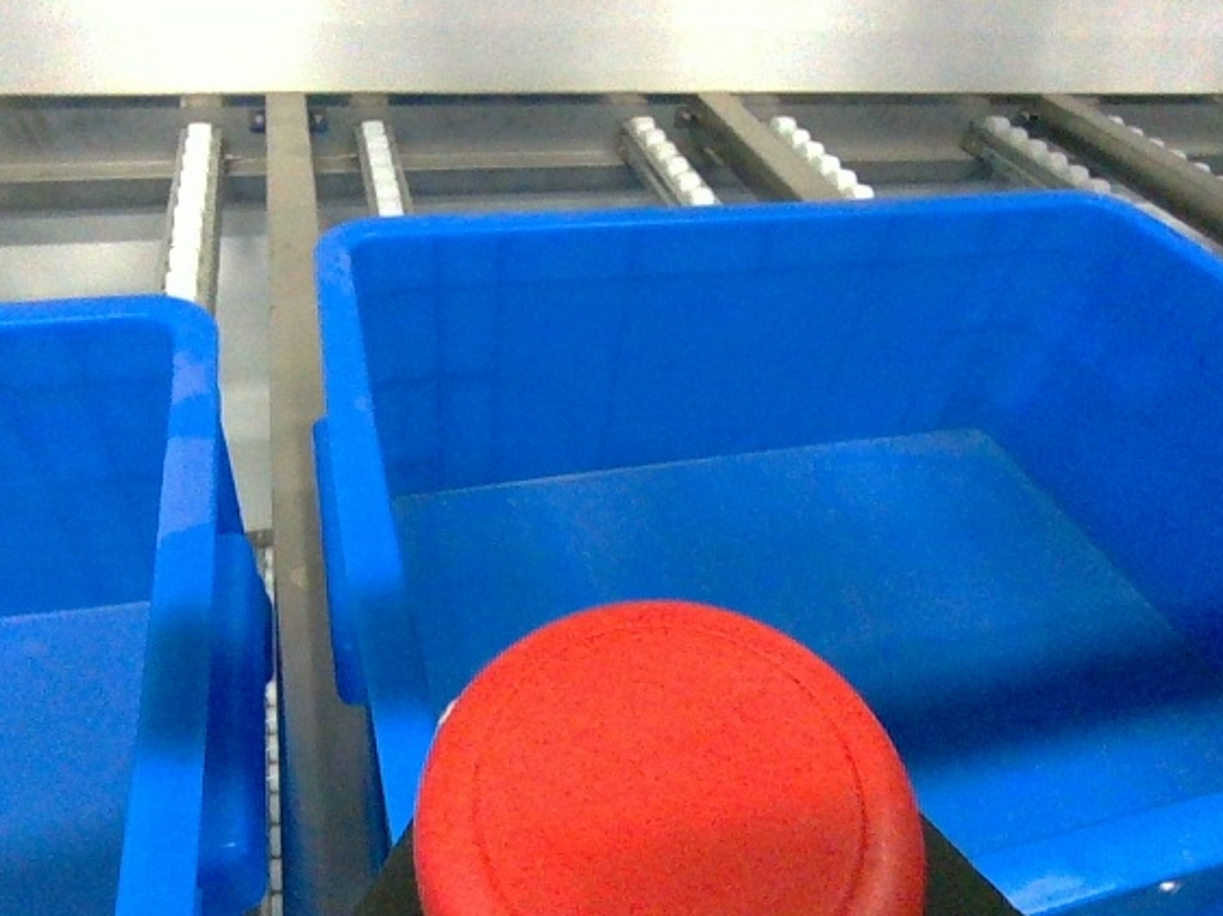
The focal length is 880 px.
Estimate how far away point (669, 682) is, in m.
0.072
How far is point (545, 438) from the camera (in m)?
0.474
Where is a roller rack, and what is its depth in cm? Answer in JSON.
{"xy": [381, 159], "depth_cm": 83.8}
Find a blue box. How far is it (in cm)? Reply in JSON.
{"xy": [760, 249], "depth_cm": 42.6}
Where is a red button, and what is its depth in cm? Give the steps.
Position in the image: (671, 814)
Opposite edges: (416, 810), (917, 810)
Size in pixels = 917 − 416 = 501 px
Real size ≈ 3.8 cm
Distance from the camera = focal length × real size / size in pixels = 880 × 3.8 / 501 = 6.7 cm
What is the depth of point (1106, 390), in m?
0.488
